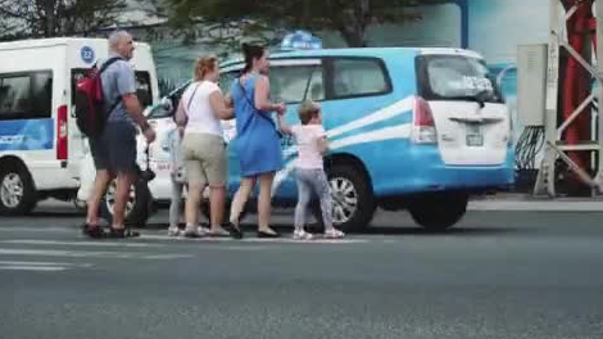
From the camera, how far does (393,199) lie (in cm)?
1651

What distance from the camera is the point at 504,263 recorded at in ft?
37.0

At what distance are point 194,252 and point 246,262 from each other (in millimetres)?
1296

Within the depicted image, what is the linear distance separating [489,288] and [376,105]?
260 inches

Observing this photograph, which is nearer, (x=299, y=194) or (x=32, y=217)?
(x=299, y=194)

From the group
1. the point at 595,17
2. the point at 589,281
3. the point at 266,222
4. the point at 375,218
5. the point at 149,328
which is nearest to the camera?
the point at 149,328

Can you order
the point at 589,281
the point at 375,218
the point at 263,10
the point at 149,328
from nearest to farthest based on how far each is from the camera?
the point at 149,328
the point at 589,281
the point at 375,218
the point at 263,10

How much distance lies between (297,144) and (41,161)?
309 inches

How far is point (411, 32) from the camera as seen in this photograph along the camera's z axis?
29946 millimetres

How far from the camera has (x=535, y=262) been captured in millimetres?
11356

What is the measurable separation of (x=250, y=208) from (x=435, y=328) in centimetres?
1013

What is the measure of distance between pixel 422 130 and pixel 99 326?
7873 mm

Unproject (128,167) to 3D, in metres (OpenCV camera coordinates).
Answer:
(-1.47, -0.02, 15.09)

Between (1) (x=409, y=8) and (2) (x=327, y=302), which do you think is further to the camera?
(1) (x=409, y=8)

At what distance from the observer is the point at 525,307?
337 inches

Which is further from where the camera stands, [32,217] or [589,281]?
[32,217]

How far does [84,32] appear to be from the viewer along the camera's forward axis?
36.8m

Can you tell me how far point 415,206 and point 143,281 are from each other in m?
6.99

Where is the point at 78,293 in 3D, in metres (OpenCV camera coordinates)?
(-1.23, 0.68, 9.76)

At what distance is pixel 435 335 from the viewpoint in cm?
763

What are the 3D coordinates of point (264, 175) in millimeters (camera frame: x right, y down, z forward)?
(-315, 50, 15224)

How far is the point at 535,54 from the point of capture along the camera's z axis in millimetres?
23936

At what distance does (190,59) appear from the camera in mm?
32166
